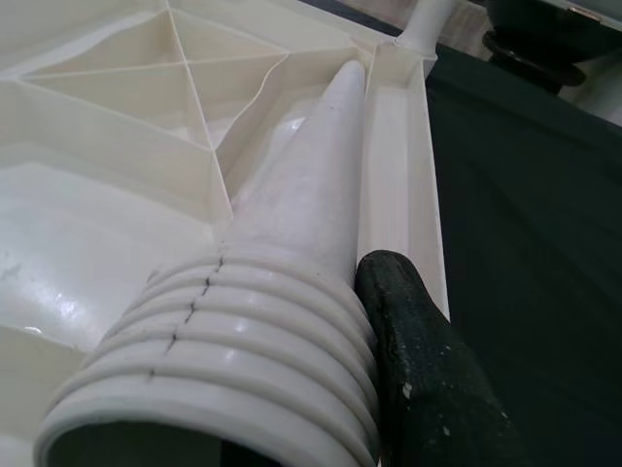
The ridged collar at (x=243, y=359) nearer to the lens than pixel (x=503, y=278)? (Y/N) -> Y
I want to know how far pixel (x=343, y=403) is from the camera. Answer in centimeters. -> It's 6.5 centimeters away.
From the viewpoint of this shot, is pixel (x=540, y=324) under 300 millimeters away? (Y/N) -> Y
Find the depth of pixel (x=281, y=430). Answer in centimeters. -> Depth: 5.6 centimeters.
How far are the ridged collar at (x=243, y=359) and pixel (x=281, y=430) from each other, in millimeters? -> approx 12 millimeters
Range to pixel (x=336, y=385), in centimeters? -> 6.5 centimeters, roughly.
